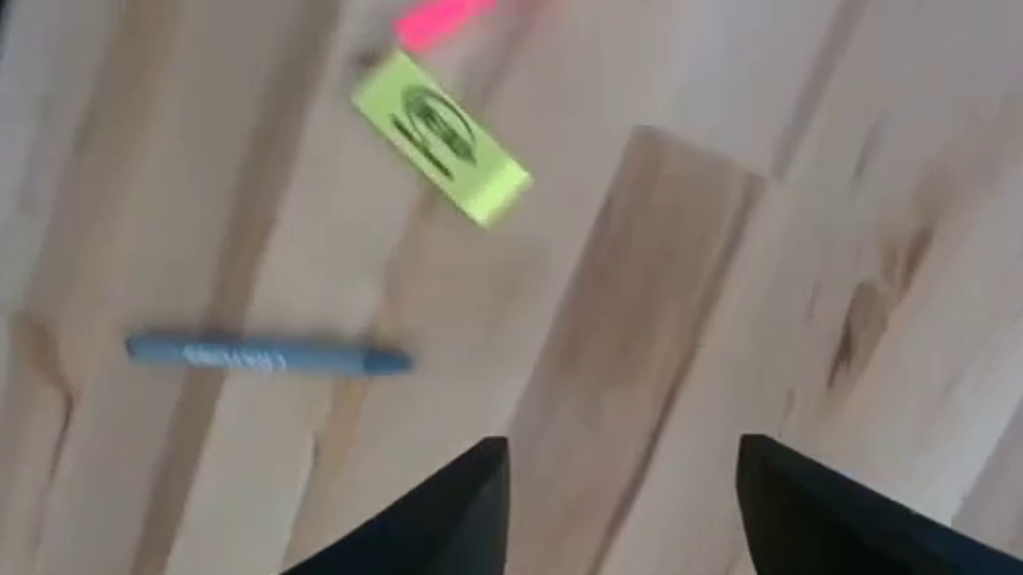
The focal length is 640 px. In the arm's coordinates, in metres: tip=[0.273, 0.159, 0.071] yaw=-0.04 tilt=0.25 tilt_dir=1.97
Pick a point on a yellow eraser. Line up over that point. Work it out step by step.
Yellow eraser: pixel (439, 133)
Where the gripper would land: (637, 383)
Gap right in the picture ≈ -0.055 m
Gap up in the picture ≈ 0.069 m
Picture right, in the arm's axes = (cos(yaw), sin(yaw)) = (cos(-0.04), sin(-0.04)) = (0.999, -0.040)
Picture up, in the arm's axes = (-sin(yaw), cos(yaw)) = (0.040, 0.999)
Move = gap right × picture right + gap up × picture up = -0.055 × (0.999, -0.040) + 0.069 × (0.040, 0.999) = (-0.052, 0.071) m
New position = tip + move = (0.273, 0.159) + (-0.052, 0.071) = (0.221, 0.230) m
Distance to move = √((-0.052)² + 0.071²) = 0.088 m
Already lined up (within 0.02 m)? 0.088 ≥ 0.02, so no
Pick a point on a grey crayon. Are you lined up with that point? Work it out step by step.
Grey crayon: pixel (266, 354)
Where the gripper would land: (637, 383)
Gap right in the picture ≈ -0.112 m
Gap up in the picture ≈ 0.007 m
Picture right, in the arm's axes = (cos(yaw), sin(yaw)) = (cos(-0.04), sin(-0.04)) = (0.999, -0.040)
Picture up, in the arm's axes = (-sin(yaw), cos(yaw)) = (0.040, 0.999)
Move = gap right × picture right + gap up × picture up = -0.112 × (0.999, -0.040) + 0.007 × (0.040, 0.999) = (-0.112, 0.011) m
New position = tip + move = (0.273, 0.159) + (-0.112, 0.011) = (0.161, 0.170) m
Distance to move = √((-0.112)² + 0.011²) = 0.113 m
Lined up (within 0.02 m)? 0.113 ≥ 0.02, so no
